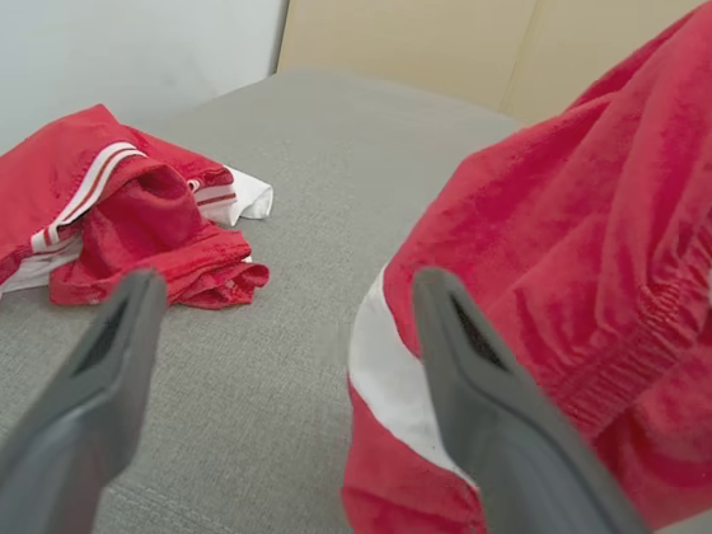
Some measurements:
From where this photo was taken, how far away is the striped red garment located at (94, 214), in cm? 38
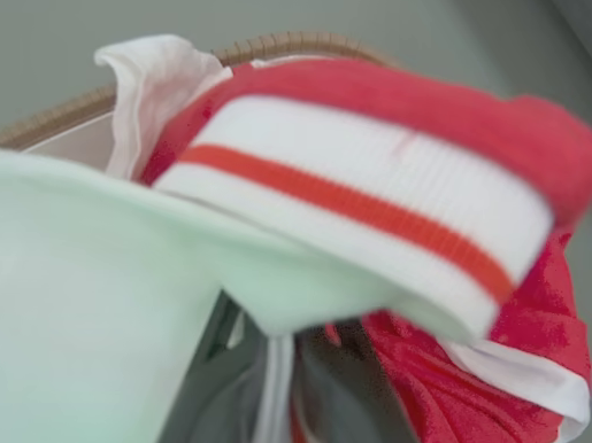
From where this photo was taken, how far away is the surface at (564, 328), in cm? 25
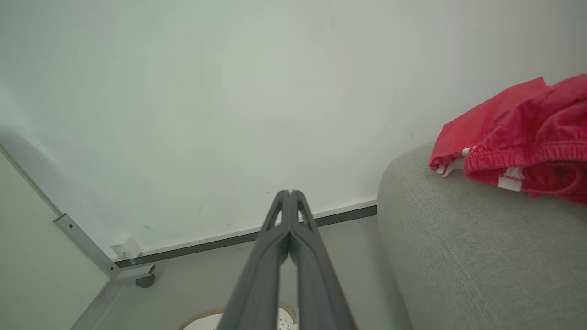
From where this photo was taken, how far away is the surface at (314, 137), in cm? 67
